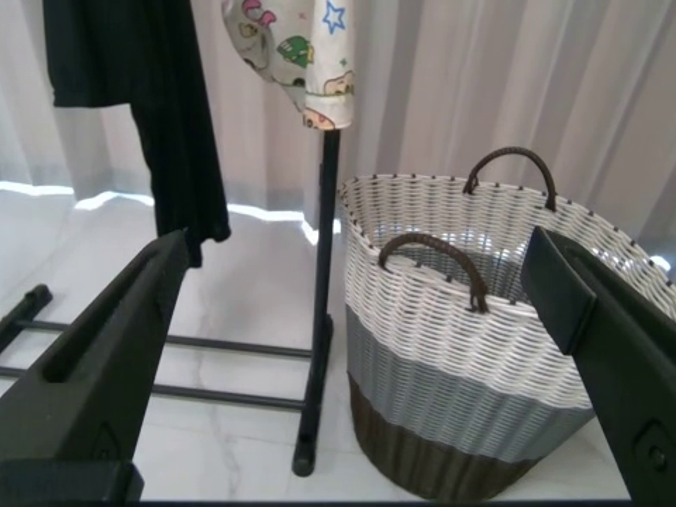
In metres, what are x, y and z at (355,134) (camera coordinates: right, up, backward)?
(0.055, 0.365, -1.408)

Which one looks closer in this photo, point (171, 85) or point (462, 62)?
point (171, 85)

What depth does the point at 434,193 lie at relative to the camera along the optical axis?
0.835 meters

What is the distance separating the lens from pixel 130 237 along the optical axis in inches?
53.98

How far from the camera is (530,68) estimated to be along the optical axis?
124.2 centimetres

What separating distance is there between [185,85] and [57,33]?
161 millimetres

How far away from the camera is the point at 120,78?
1.829ft

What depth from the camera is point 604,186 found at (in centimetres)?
138.1

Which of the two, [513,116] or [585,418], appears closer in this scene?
[585,418]

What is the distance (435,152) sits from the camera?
4.657 feet

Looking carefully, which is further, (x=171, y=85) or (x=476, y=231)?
(x=476, y=231)

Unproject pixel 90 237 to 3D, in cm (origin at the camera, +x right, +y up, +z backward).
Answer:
(-74.6, 4.8, -135.0)

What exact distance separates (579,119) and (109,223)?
143.4cm

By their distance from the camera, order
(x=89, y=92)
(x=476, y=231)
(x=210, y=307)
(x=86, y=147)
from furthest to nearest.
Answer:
(x=86, y=147) → (x=210, y=307) → (x=476, y=231) → (x=89, y=92)

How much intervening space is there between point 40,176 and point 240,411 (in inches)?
47.38

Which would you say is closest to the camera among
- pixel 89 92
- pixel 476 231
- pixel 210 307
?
pixel 89 92

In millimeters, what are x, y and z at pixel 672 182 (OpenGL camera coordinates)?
(966, 205, -1330)

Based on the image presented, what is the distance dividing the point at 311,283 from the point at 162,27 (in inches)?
31.95

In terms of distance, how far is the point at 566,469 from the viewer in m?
0.853

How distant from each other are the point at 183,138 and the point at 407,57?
868mm

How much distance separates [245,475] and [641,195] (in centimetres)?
133.8

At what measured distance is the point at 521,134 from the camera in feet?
4.374

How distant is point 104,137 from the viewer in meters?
1.503
